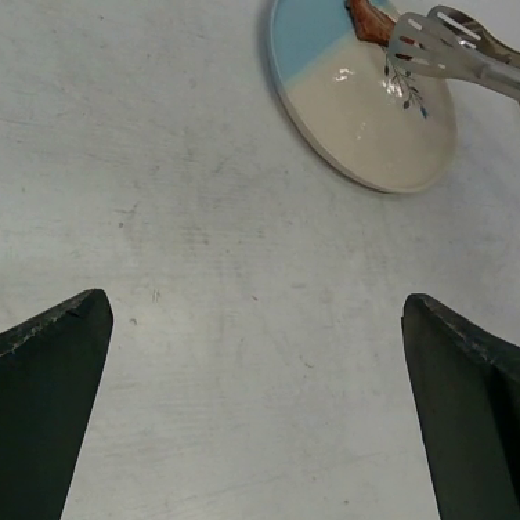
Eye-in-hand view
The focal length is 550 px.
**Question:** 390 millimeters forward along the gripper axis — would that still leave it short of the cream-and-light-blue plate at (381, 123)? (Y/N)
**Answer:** N.

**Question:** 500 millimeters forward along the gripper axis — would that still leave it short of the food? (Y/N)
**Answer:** N.

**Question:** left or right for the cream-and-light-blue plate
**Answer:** Right.

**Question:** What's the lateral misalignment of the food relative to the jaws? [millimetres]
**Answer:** Right by 91 millimeters.

